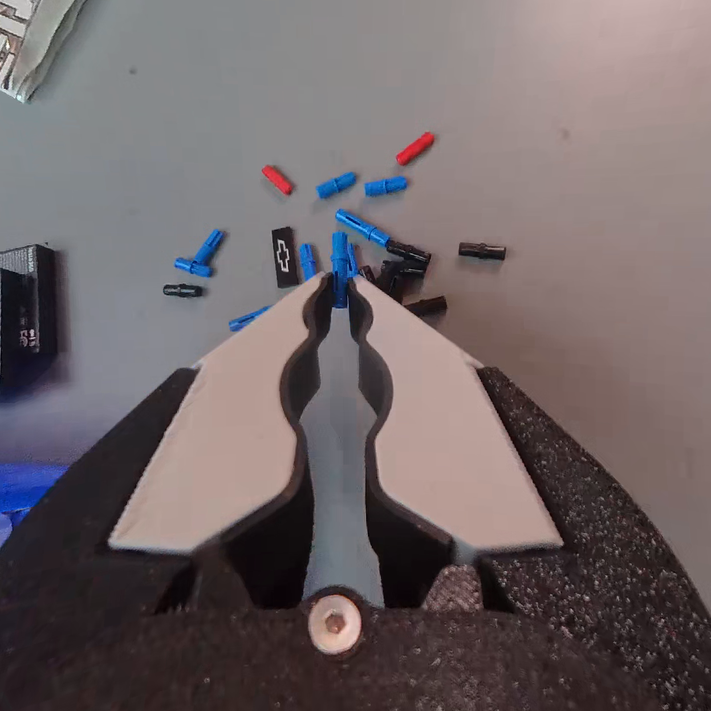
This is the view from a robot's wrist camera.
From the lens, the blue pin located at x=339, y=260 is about 0.161 m away.
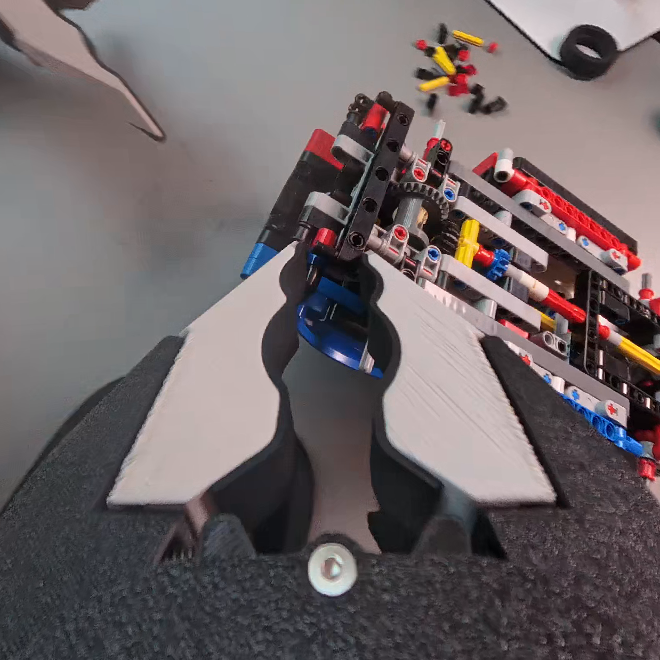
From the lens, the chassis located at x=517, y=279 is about 0.174 m away.
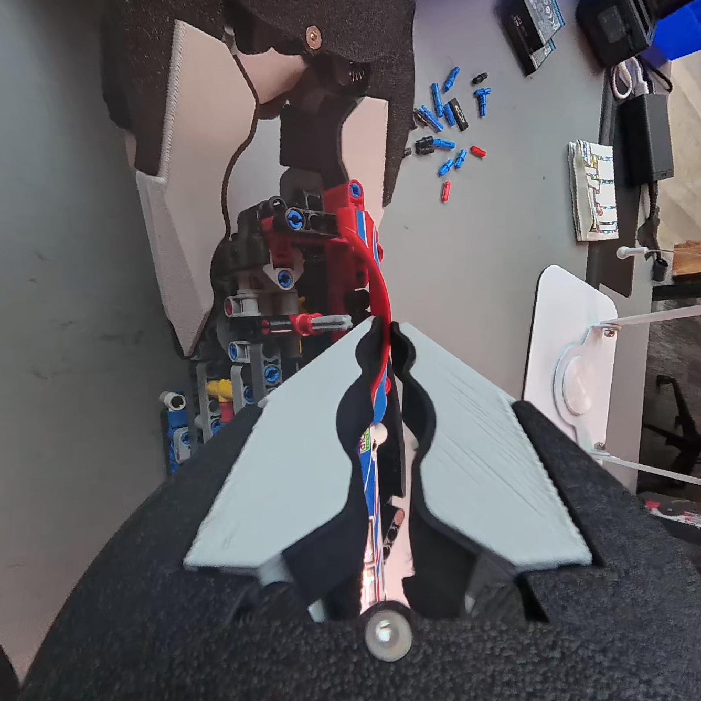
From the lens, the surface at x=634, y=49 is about 0.430 m away.
